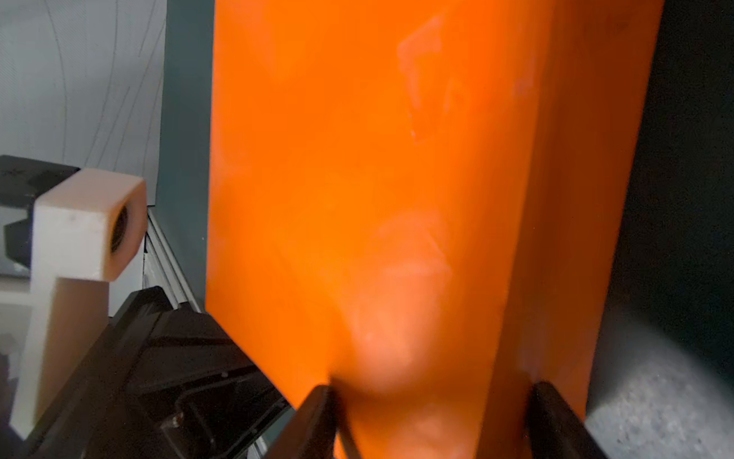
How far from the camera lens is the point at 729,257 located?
0.089m

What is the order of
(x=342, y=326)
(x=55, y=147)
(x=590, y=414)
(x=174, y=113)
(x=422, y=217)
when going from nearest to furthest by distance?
1. (x=422, y=217)
2. (x=342, y=326)
3. (x=590, y=414)
4. (x=174, y=113)
5. (x=55, y=147)

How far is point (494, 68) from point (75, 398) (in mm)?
188

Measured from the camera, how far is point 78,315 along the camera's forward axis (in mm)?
168

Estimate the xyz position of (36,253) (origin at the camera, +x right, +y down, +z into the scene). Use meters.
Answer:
(-0.104, 0.006, 0.143)

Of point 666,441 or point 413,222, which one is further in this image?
point 666,441

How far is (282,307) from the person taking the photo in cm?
11.6

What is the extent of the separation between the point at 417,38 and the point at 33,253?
0.473 feet

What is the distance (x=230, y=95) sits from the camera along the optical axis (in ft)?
0.410

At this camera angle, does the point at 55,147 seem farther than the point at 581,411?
Yes

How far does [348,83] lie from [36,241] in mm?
121

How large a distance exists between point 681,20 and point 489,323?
10.0 cm

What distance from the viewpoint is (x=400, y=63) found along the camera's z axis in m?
0.070

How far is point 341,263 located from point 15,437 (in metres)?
0.161

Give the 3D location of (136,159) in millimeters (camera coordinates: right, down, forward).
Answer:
(-335, -103, 618)

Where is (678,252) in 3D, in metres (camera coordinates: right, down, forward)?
(0.090, 0.007, 0.098)

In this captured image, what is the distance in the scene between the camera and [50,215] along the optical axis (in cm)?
13.9

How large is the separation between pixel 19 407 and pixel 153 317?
0.153 feet

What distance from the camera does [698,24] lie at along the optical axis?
0.286 ft

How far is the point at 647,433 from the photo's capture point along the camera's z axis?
0.363ft

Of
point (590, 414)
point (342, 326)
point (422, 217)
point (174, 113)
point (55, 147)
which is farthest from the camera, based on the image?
point (55, 147)

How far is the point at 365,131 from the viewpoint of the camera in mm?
79

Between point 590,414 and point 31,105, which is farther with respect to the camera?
point 31,105
